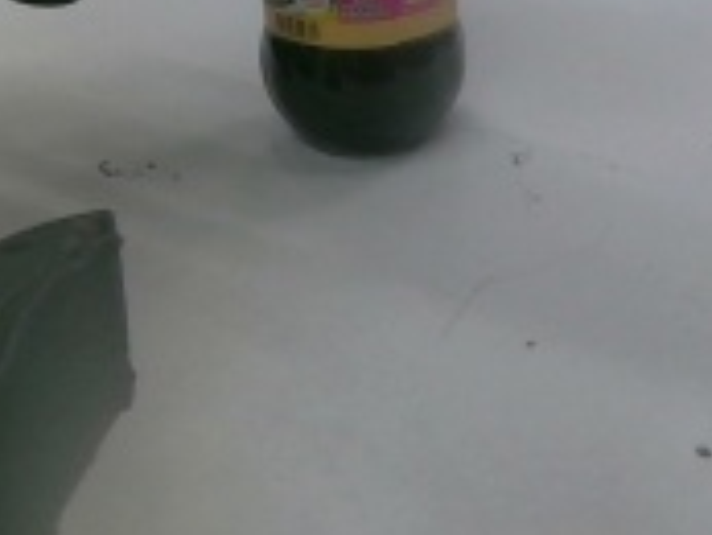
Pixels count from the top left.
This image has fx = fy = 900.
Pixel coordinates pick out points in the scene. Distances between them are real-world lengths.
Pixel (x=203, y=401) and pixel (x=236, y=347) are 1.9 cm apart.
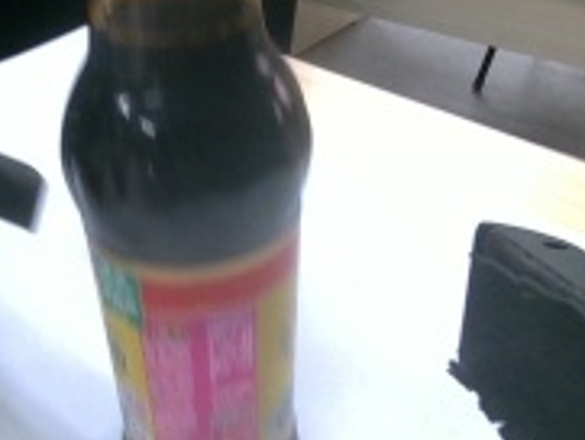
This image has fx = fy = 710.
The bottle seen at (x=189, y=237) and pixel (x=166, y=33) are 4.8 cm apart.
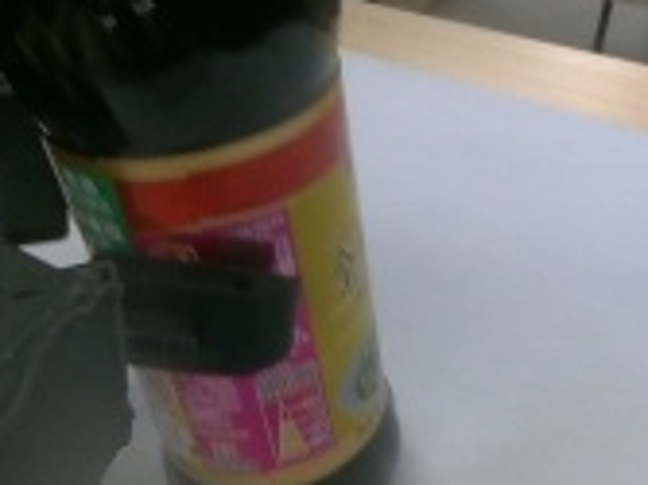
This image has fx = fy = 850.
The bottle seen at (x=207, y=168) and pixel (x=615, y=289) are 19.2 cm apart.
